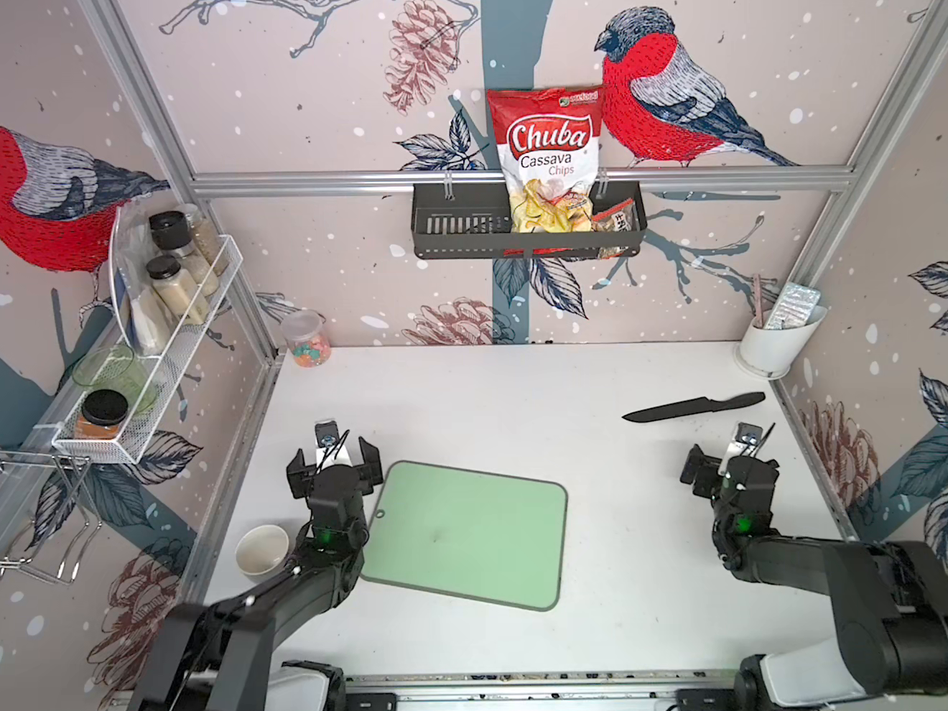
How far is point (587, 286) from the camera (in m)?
1.17
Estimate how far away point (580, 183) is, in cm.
86.7
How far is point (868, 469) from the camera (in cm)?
94.5
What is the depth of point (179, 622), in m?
0.45
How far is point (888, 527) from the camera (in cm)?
90.6
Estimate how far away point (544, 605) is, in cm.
84.8
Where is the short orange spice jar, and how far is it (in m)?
(102, 412), 0.600 m
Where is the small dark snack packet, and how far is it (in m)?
(620, 218), 0.869 m
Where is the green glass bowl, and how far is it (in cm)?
(117, 368), 71.4 cm
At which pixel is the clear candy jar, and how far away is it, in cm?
(309, 343), 118.3 cm
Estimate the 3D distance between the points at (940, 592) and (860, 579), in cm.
6.9
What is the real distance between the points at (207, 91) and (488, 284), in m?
0.61
